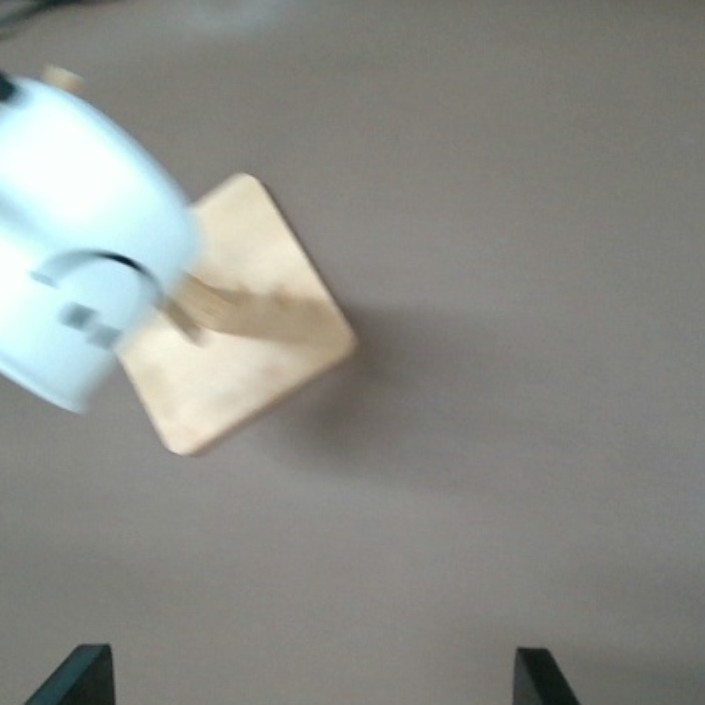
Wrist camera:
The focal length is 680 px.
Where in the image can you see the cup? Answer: (18, 244)
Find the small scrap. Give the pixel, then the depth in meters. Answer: Can't see any small scrap
